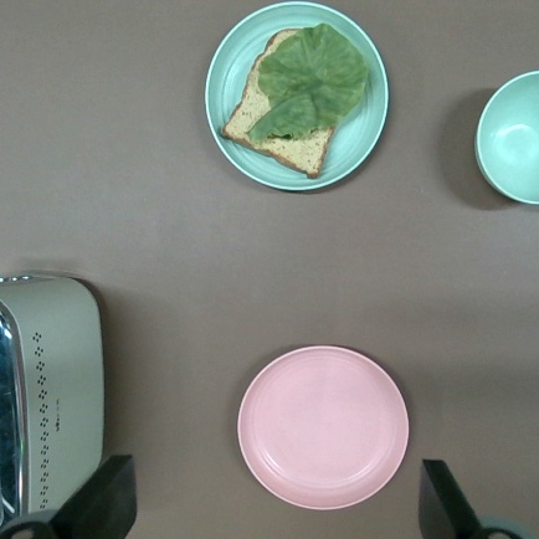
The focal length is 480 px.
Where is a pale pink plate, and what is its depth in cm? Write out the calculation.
Pixel: (323, 415)
Opposite edges: (239, 427), (407, 427)
Size in pixels = 407 − 239 = 168 px
Real size ≈ 19.8 cm
Distance = focal length × real size / size in pixels = 480 × 19.8 / 168 = 56.6 cm
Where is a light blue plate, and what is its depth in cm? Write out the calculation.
Pixel: (359, 131)
Opposite edges: (231, 30), (362, 161)
Size in pixels = √((362 − 231)² + (161 − 30)²) = 185 px
Real size ≈ 20.1 cm
Distance = focal length × real size / size in pixels = 480 × 20.1 / 185 = 52.2 cm
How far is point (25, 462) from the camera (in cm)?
41.1
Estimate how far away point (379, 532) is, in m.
0.60
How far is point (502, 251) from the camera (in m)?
0.56
